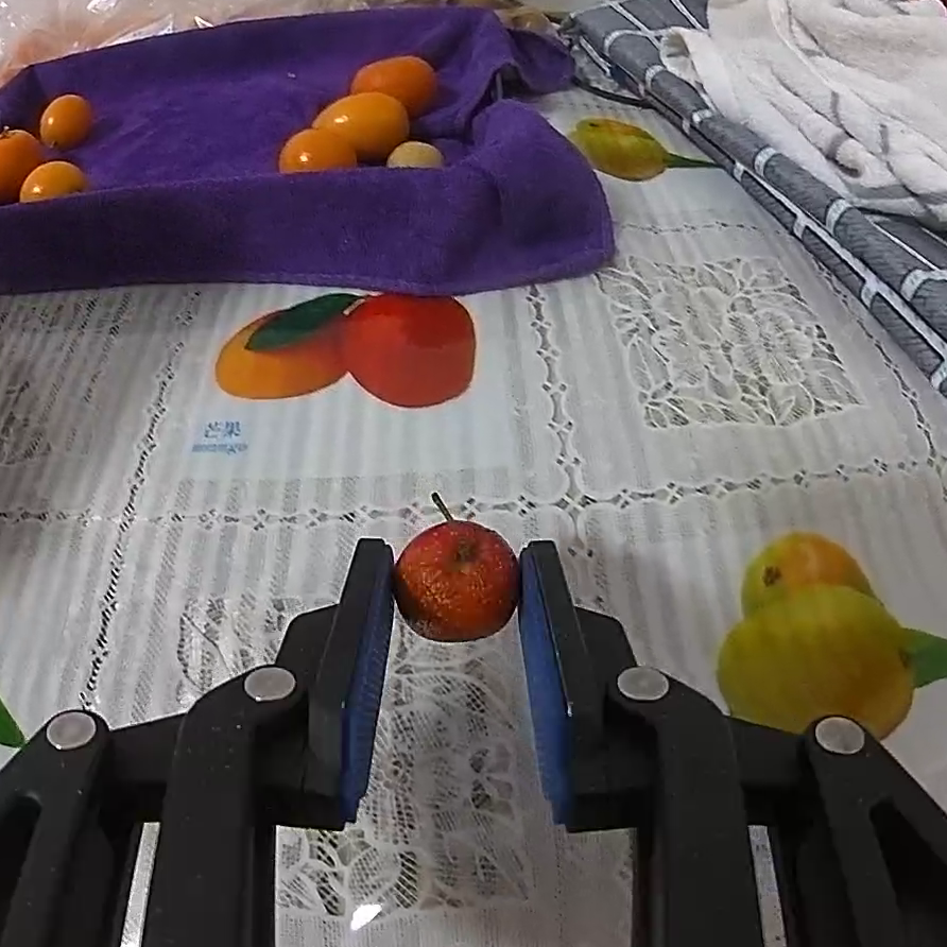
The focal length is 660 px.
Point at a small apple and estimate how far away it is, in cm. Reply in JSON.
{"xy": [455, 574], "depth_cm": 10.9}
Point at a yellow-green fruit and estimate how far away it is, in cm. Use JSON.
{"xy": [810, 656], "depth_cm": 13.3}
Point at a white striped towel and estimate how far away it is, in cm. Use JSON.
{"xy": [868, 86], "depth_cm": 21.2}
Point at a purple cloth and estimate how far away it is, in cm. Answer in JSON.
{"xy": [196, 115], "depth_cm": 32.4}
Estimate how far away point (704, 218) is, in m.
0.251
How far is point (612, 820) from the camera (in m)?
0.065
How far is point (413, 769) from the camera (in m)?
0.121
